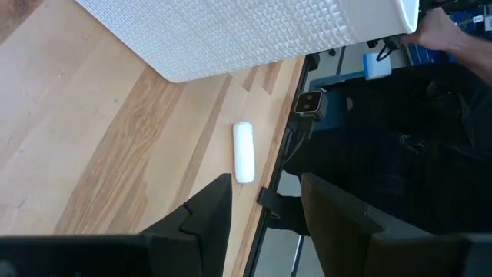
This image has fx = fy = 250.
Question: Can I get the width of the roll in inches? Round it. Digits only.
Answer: 1

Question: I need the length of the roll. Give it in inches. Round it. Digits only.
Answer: 3

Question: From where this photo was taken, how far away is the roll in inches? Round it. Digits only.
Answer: 13

